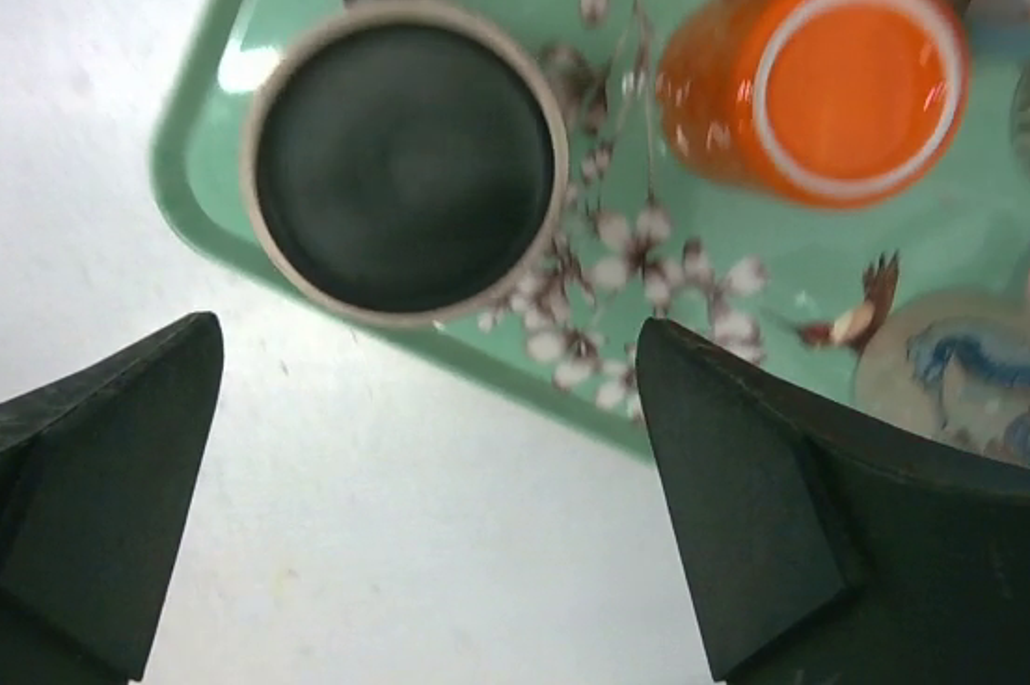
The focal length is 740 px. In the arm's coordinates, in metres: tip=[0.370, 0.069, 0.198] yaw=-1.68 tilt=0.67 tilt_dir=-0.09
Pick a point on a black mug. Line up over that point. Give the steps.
Black mug: pixel (408, 172)
Spot straight below the gripper: (436, 246)
Gap right in the image ≈ -0.008 m
Gap up in the image ≈ 0.022 m
Image right, in the arm's axes = (cos(yaw), sin(yaw)) = (cos(-1.68), sin(-1.68)) = (-0.109, -0.994)
Image up, in the arm's axes = (-sin(yaw), cos(yaw)) = (0.994, -0.109)
Move = gap right × image right + gap up × image up = -0.008 × (-0.109, -0.994) + 0.022 × (0.994, -0.109) = (0.023, 0.006) m
New position = tip + move = (0.370, 0.069) + (0.023, 0.006) = (0.393, 0.075) m
Distance to move = √(0.023² + 0.006²) = 0.024 m
Lined up already (within 0.02 m)? 0.024 ≥ 0.02, so no
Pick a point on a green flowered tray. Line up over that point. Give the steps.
Green flowered tray: pixel (205, 146)
Spot straight below the gripper: (436, 246)
Gap right in the image ≈ -0.107 m
Gap up in the image ≈ 0.021 m
Image right, in the arm's axes = (cos(yaw), sin(yaw)) = (cos(-1.68), sin(-1.68)) = (-0.109, -0.994)
Image up, in the arm's axes = (-sin(yaw), cos(yaw)) = (0.994, -0.109)
Move = gap right × image right + gap up × image up = -0.107 × (-0.109, -0.994) + 0.021 × (0.994, -0.109) = (0.033, 0.104) m
New position = tip + move = (0.370, 0.069) + (0.033, 0.104) = (0.403, 0.173) m
Distance to move = √(0.033² + 0.104²) = 0.109 m
Lined up already (within 0.02 m)? 0.109 ≥ 0.02, so no
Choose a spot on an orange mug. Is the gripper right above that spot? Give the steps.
Orange mug: pixel (818, 69)
Spot straight below the gripper: (436, 246)
Gap right in the image ≈ 0.127 m
Gap up in the image ≈ 0.054 m
Image right, in the arm's axes = (cos(yaw), sin(yaw)) = (cos(-1.68), sin(-1.68)) = (-0.109, -0.994)
Image up, in the arm's axes = (-sin(yaw), cos(yaw)) = (0.994, -0.109)
Move = gap right × image right + gap up × image up = 0.127 × (-0.109, -0.994) + 0.054 × (0.994, -0.109) = (0.040, -0.132) m
New position = tip + move = (0.370, 0.069) + (0.040, -0.132) = (0.410, -0.063) m
Distance to move = √(0.040² + (-0.132)²) = 0.138 m
Lined up (within 0.02 m)? 0.138 ≥ 0.02, so no
